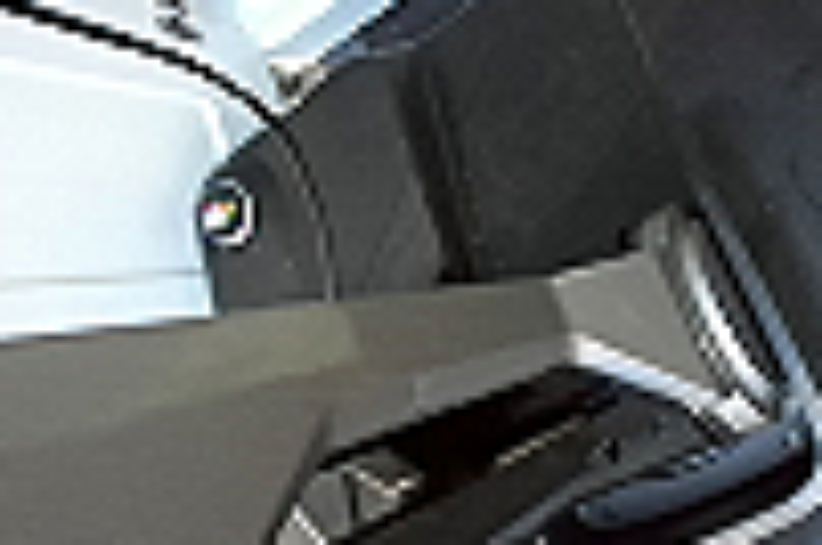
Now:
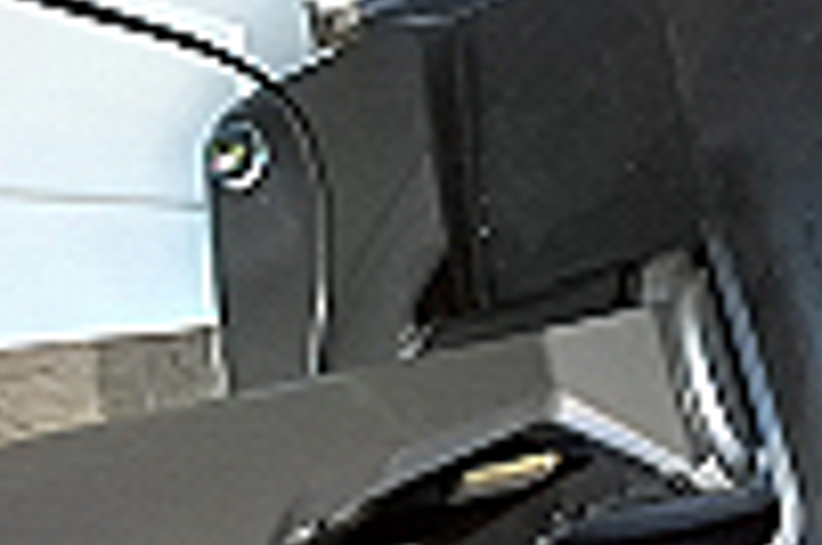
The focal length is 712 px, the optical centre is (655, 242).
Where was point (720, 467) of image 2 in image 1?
[748, 402]
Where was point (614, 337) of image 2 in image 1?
[621, 278]
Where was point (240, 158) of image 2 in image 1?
[230, 215]
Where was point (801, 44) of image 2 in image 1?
out of view
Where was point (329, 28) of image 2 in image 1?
[298, 88]
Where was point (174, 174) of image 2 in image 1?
[168, 243]
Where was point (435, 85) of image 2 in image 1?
[408, 108]
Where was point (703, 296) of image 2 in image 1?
[703, 244]
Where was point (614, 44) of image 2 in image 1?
[574, 36]
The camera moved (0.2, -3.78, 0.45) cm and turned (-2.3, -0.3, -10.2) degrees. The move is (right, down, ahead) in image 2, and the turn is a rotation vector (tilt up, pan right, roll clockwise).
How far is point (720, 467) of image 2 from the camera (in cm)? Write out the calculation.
Same point in image 1: (748, 402)
Lens distortion: small
Without the rotation = (748, 402) rotated by (2.3, 0.3, 10.2) degrees = (724, 387)
Shift in y = 387 − 467 = -80 px
Pixels from centre = 387 − 242 = 145 px
Depth = (focal length × move down − pixels from centre × move ahead) ÷ shift = (712 × (-3.78) − 145 × 0.45) ÷ (-80) = (-2691.36 − 65.25) ÷ (-80) = -2756.61 ÷ (-80) = 34.5 cm
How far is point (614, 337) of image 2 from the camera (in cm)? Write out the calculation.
Same point in image 1: (621, 278)
Lens distortion: small
Without the rotation = (621, 278) rotated by (2.3, 0.3, 10.2) degrees = (621, 243)
Shift in y = 243 − 337 = -94 px
Pixels from centre = 243 − 242 = 1 px
Depth = (focal length × move down − pixels from centre × move ahead) ÷ shift = (712 × (-3.78) − 1 × 0.45) ÷ (-94) = (-2691.36 − 0.45) ÷ (-94) = -2691.81 ÷ (-94) = 28.6 cm
